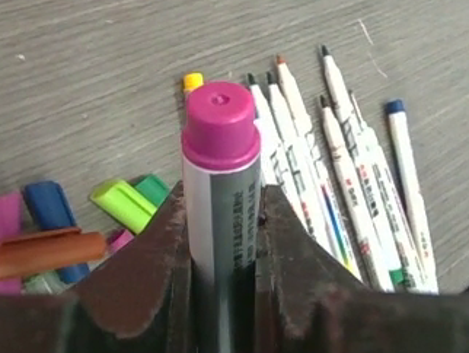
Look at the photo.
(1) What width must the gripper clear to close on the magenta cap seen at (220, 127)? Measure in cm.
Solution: 1.1 cm
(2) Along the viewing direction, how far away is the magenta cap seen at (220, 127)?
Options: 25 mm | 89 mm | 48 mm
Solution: 89 mm
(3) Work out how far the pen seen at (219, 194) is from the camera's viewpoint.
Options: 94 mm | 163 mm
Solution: 94 mm
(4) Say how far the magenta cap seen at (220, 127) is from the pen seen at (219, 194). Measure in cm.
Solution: 1.1 cm
